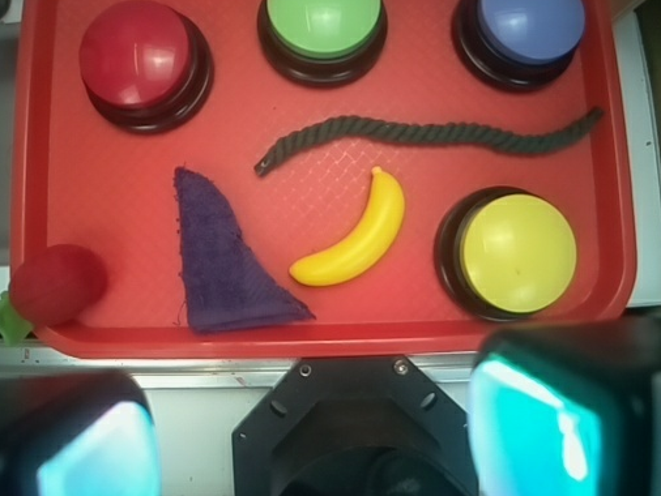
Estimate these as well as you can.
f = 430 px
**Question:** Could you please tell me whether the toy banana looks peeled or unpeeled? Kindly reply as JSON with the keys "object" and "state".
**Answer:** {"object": "toy banana", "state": "unpeeled"}

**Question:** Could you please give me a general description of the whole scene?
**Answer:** A red tray holds several round push buttons in different colours, along with a yellow toy banana, a dark twisted rope, a purple piece of cloth and a round red object. Parts of the gripper, including a dark mount and two fingers with pale blue-green areas, show along the bottom edge of the photo.

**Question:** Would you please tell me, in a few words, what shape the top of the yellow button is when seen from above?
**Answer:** Round, like a circle.

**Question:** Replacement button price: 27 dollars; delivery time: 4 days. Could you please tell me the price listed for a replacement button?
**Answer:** 27 dollars.

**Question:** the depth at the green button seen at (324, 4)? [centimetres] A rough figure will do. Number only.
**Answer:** 26

